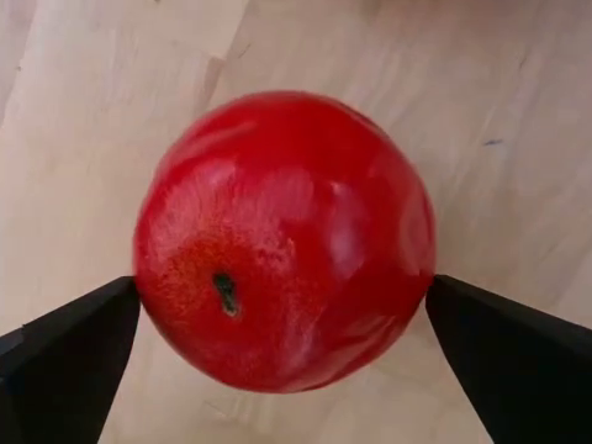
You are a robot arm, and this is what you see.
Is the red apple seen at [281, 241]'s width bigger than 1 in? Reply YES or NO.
YES.
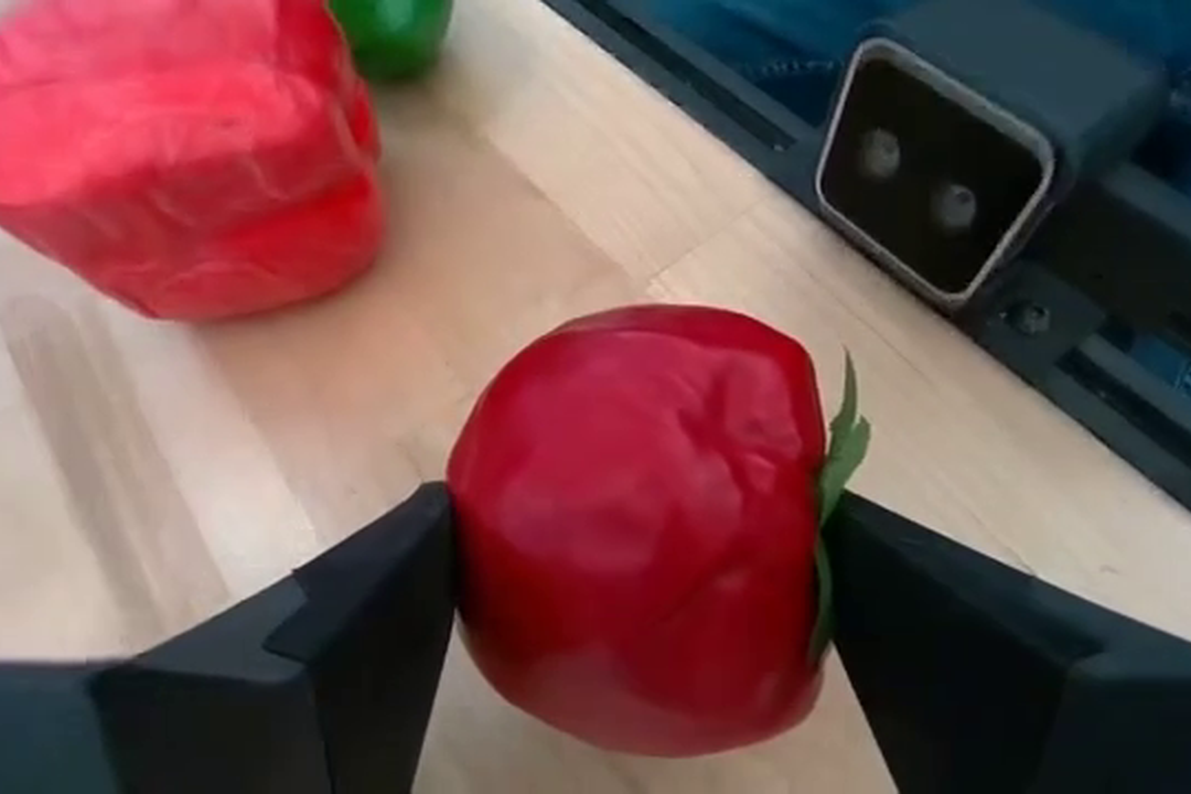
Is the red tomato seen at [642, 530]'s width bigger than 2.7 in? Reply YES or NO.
NO.
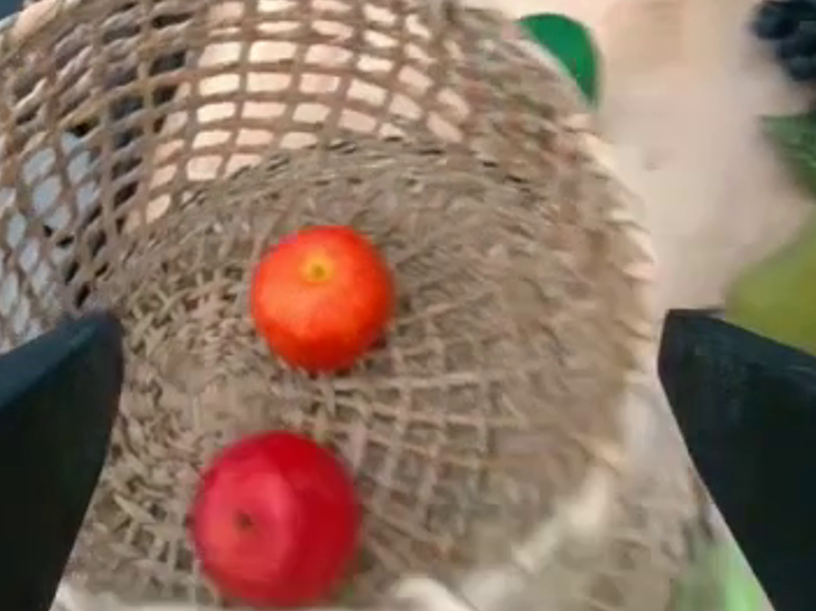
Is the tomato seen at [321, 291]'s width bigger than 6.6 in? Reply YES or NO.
NO.
